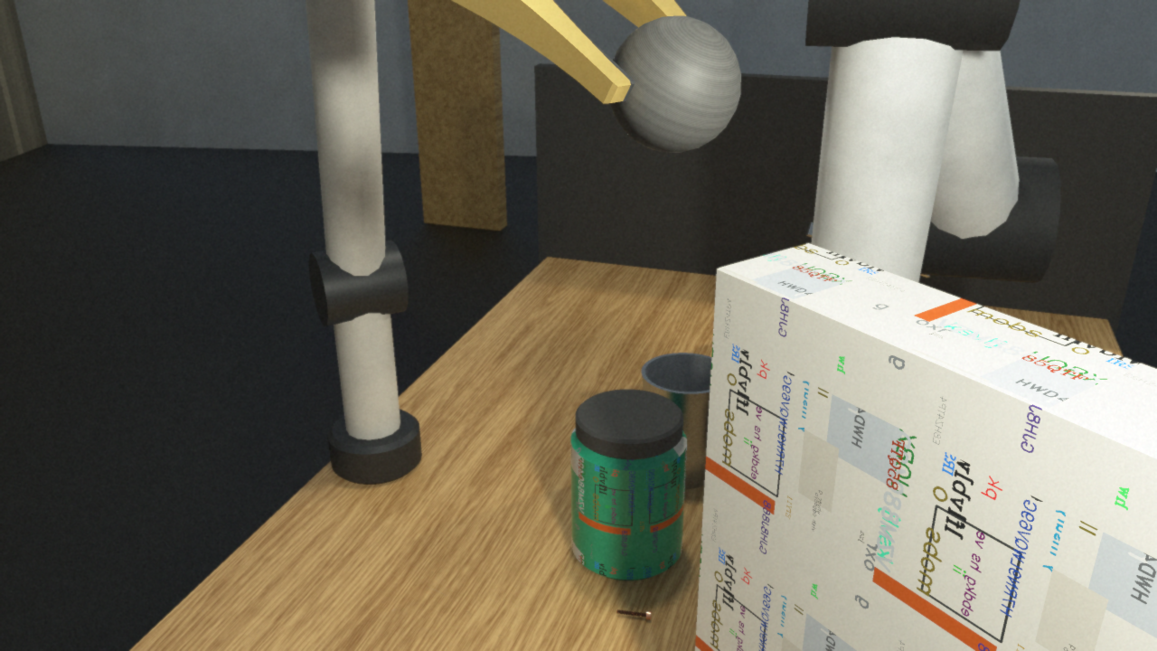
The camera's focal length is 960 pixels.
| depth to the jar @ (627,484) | 62.2 centimeters |
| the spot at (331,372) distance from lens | 230.8 centimeters |
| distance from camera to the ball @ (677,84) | 26.8 centimeters |
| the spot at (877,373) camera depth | 34.2 centimeters |
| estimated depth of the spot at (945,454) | 32.5 centimeters |
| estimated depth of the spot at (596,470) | 62.6 centimeters |
